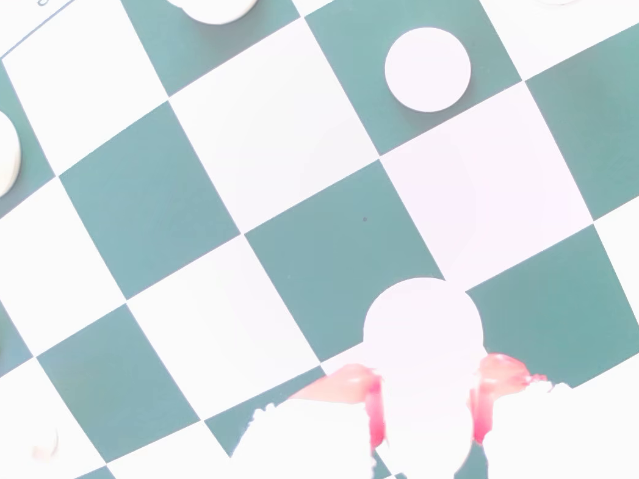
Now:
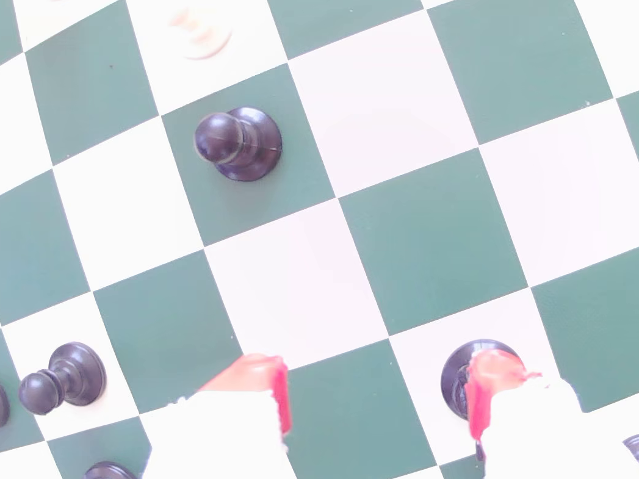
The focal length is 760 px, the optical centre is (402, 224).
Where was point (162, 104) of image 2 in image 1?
out of view
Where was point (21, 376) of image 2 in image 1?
out of view
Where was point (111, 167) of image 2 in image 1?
out of view
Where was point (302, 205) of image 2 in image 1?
out of view
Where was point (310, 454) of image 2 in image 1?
out of view
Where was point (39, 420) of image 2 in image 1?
out of view
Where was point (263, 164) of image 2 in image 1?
out of view
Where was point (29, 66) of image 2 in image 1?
out of view
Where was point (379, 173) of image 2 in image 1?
out of view
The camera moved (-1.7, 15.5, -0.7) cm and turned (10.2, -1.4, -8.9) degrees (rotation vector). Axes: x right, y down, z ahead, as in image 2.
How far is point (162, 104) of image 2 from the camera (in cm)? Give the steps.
Same point in image 1: out of view, so can't triangulate
Depth ≈ 19.3 cm
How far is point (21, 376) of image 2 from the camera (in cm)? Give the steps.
Same point in image 1: out of view, so can't triangulate
Depth ≈ 19.9 cm
